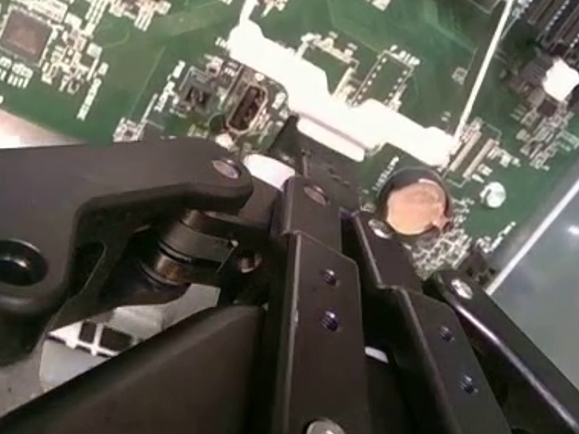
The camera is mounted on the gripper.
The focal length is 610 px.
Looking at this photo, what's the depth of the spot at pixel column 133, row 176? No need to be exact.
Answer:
10 cm
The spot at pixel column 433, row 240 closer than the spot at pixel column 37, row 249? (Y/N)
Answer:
N
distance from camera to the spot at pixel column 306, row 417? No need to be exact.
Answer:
7 cm
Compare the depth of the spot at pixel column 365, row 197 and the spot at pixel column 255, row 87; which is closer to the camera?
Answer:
The spot at pixel column 255, row 87
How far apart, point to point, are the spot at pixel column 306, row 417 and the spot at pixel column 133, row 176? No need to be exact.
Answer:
5 cm
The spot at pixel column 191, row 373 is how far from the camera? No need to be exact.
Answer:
7 cm
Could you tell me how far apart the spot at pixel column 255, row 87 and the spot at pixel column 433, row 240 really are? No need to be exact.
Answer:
9 cm
